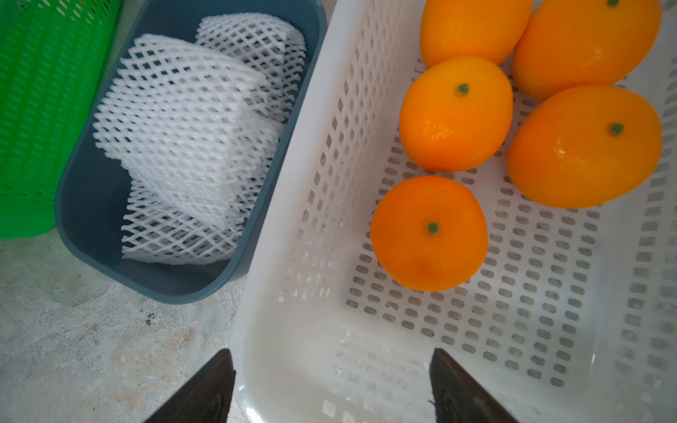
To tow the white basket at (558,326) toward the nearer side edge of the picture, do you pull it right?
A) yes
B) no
A
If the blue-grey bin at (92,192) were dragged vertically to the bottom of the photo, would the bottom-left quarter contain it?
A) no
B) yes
B
